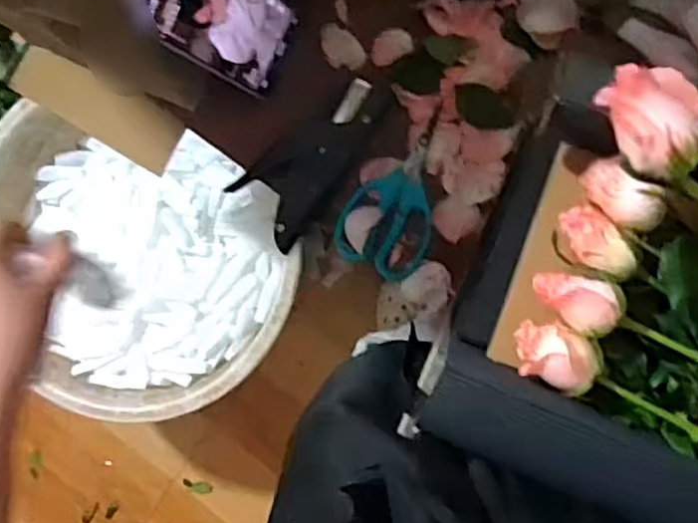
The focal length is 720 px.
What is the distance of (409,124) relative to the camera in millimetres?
585

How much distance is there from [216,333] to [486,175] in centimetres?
75.3

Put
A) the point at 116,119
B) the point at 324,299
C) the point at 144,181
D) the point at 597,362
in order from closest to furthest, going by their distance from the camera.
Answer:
the point at 597,362 < the point at 116,119 < the point at 144,181 < the point at 324,299

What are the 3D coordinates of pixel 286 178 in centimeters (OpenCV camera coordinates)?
(-5.4, -7.0, 60.9)

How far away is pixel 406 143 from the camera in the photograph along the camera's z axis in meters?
0.587

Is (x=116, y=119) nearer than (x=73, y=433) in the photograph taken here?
Yes

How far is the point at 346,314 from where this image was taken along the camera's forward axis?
1567 mm

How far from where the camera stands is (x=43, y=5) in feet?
1.283

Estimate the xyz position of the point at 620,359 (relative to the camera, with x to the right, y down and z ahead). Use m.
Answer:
(0.161, 0.058, 0.435)

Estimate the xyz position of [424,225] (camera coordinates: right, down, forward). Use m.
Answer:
(0.061, -0.029, 0.586)

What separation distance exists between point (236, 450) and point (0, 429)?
123.8 centimetres

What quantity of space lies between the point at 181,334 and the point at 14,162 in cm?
40.8

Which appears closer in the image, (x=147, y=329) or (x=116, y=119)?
(x=116, y=119)

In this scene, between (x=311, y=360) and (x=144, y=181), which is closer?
(x=144, y=181)

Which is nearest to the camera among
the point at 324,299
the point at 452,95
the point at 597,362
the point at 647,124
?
the point at 647,124

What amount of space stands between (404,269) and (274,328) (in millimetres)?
553

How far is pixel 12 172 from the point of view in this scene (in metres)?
1.210

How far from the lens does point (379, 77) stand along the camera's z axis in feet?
1.895

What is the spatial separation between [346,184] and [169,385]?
2.471 feet

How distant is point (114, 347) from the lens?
1.234 meters

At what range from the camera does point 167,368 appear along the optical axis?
4.043 feet

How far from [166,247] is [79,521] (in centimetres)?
83.7

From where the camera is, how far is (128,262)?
3.917 ft
